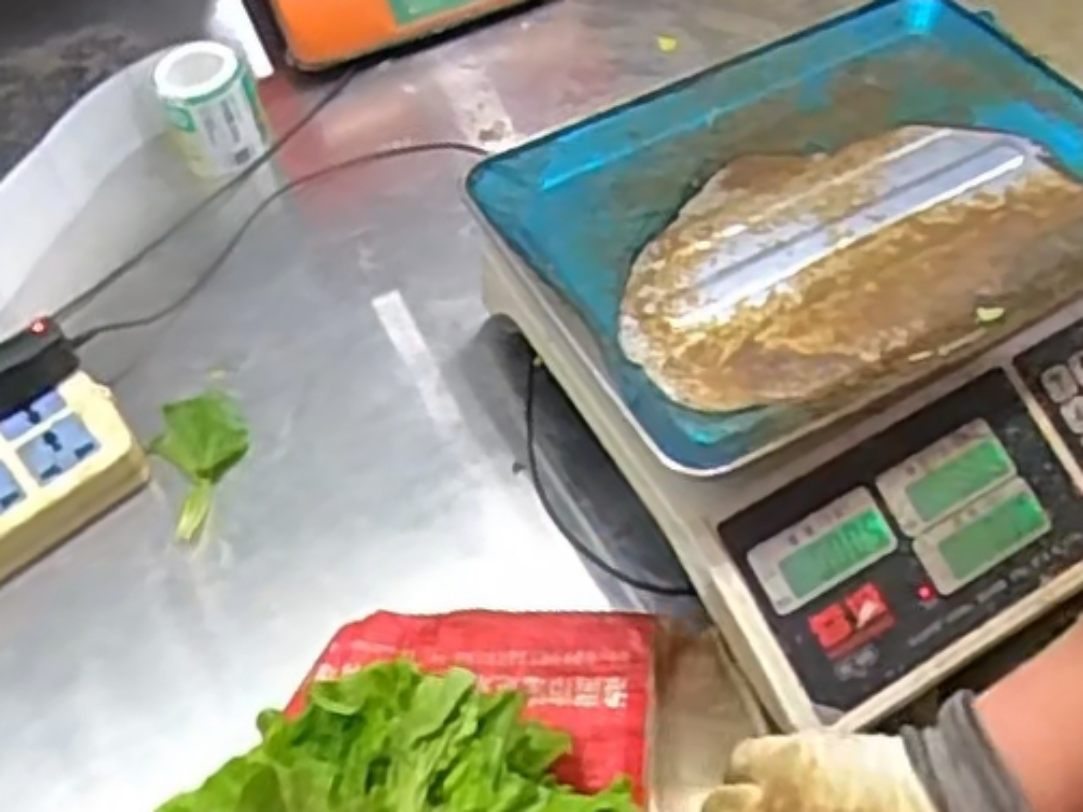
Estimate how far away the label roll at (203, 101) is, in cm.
83.4
